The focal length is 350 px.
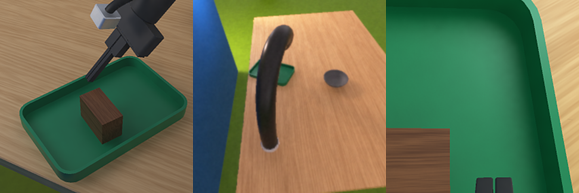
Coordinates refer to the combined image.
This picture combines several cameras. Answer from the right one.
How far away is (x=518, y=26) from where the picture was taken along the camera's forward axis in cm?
24.6

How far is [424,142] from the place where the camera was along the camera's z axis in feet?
0.500

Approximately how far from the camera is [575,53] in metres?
0.253

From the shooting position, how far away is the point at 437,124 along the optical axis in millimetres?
212

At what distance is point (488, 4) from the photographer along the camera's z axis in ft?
0.791

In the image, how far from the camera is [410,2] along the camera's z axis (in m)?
0.230

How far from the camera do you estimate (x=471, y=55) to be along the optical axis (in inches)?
9.14
